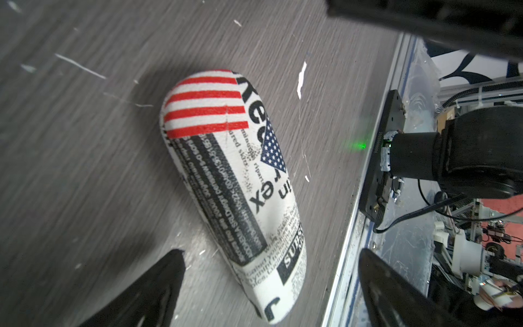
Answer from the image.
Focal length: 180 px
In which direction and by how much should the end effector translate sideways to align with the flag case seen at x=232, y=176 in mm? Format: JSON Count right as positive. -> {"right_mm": -16}
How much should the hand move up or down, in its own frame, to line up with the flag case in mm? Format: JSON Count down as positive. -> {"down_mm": -40}
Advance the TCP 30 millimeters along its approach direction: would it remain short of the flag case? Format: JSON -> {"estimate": false}
